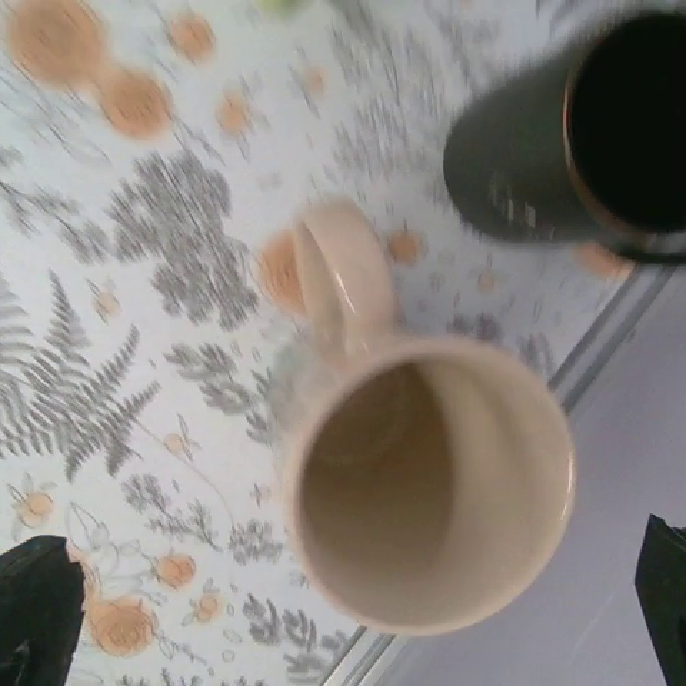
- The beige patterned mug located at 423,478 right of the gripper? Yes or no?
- yes
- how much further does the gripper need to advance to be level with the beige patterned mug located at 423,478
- approximately 0.141 m
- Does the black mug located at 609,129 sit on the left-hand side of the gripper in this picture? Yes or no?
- no
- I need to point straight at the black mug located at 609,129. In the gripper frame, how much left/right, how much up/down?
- right 0.104 m and up 0.043 m
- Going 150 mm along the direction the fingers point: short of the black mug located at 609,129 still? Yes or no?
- yes
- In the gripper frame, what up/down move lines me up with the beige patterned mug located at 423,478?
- down 0.090 m
